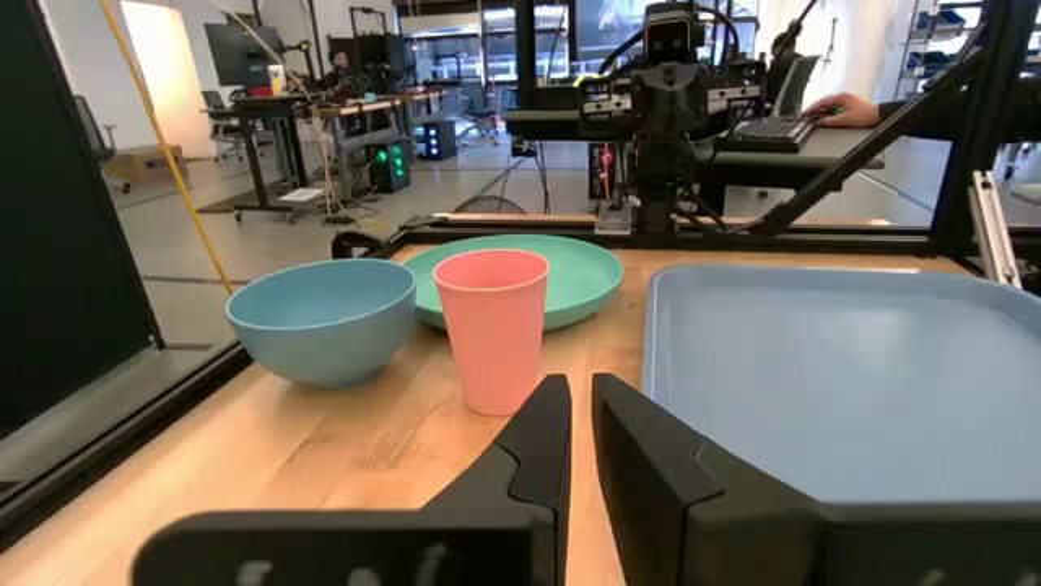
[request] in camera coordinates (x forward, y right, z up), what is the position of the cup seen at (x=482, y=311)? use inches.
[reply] (13.4, -1.1, -0.3)
